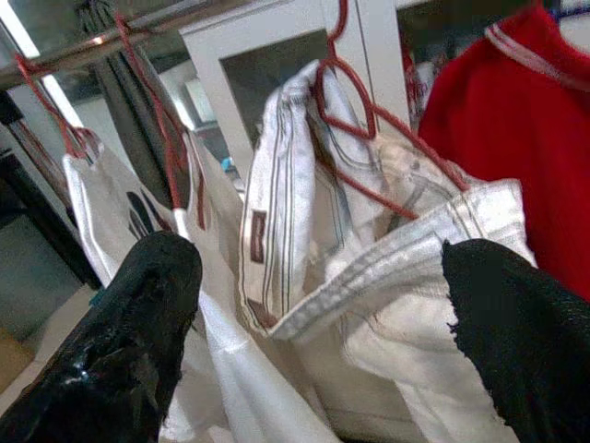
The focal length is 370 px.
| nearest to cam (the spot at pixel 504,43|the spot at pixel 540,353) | The spot at pixel 540,353. |
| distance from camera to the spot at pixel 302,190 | 13.6 inches. |
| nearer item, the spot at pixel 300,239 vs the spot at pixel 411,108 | The spot at pixel 300,239. |
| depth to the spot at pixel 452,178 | 14.3 inches. |
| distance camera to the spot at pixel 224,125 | 34.4 inches. |
